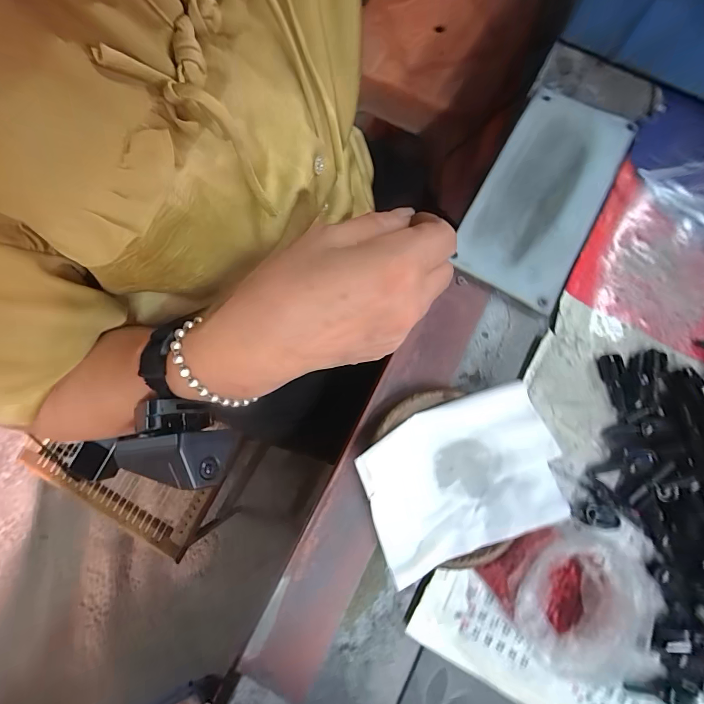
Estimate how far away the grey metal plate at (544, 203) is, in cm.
29.9
